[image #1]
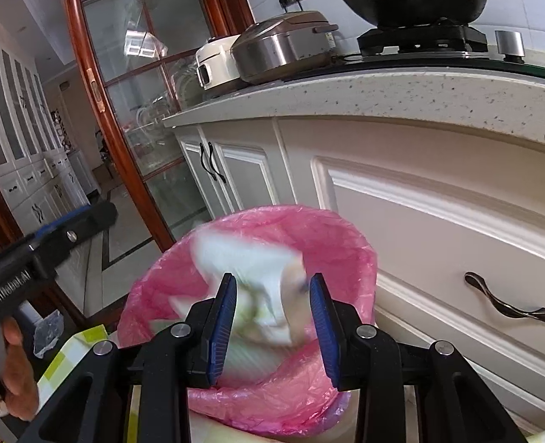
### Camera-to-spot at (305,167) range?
15.5 in.

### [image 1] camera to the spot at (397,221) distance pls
11.4 in.

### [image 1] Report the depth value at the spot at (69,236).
4.6 in.

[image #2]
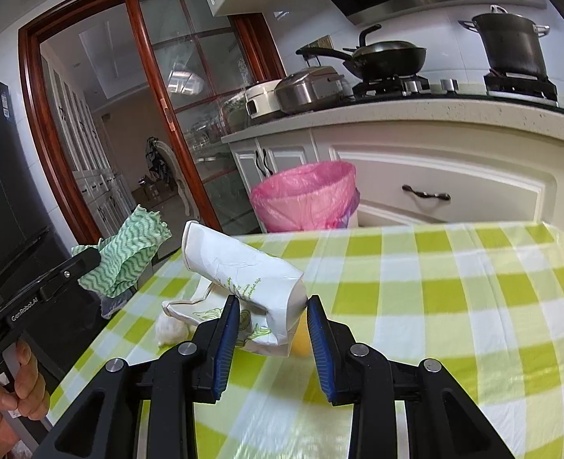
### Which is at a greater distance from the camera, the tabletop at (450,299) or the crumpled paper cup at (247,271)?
The tabletop.

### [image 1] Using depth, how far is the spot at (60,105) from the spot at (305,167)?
207.7 in.

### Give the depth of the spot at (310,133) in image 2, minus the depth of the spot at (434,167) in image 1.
20.6 in.

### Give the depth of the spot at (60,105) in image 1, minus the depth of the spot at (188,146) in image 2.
74.1 in.

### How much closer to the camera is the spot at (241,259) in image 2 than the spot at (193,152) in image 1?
29.9 in.

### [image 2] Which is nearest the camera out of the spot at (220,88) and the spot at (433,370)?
The spot at (433,370).

